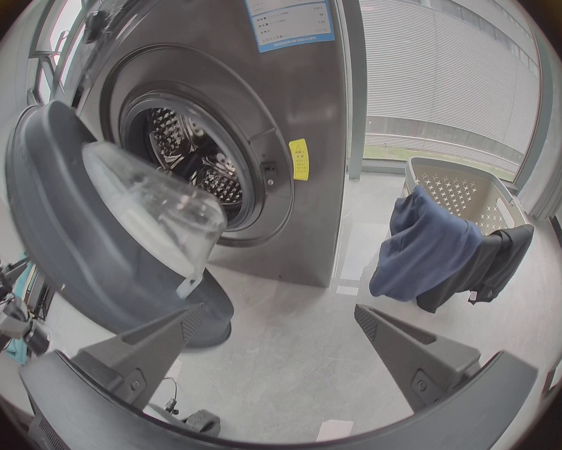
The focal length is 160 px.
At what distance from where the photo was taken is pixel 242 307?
549 mm

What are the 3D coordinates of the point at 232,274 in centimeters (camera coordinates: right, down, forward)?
(-19.9, 20.6, 64.4)

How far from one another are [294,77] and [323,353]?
0.611 metres

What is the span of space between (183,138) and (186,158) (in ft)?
0.283

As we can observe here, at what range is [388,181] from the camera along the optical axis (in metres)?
0.819

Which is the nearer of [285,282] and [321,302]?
[321,302]

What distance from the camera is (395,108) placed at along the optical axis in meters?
0.630

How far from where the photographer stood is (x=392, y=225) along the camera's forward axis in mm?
395

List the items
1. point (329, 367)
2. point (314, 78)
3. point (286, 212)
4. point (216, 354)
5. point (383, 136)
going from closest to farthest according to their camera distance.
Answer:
point (314, 78), point (286, 212), point (329, 367), point (216, 354), point (383, 136)

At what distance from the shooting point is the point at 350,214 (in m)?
0.728

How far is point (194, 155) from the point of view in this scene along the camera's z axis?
54.6 centimetres

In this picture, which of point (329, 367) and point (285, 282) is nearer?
point (329, 367)

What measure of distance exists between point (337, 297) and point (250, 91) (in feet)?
1.902

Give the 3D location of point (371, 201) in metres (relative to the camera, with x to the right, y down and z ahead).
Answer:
(0.455, -0.117, 0.752)

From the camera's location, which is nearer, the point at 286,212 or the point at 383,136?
the point at 286,212

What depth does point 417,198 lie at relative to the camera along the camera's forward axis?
0.930 feet

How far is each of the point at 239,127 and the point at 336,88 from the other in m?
0.117

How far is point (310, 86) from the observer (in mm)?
121

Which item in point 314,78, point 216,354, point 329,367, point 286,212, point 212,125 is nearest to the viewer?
point 314,78

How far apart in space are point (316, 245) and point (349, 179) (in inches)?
28.35

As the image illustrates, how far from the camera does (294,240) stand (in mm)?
334

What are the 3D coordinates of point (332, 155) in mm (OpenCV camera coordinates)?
(59, -79, 174)

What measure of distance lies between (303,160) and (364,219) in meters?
0.619
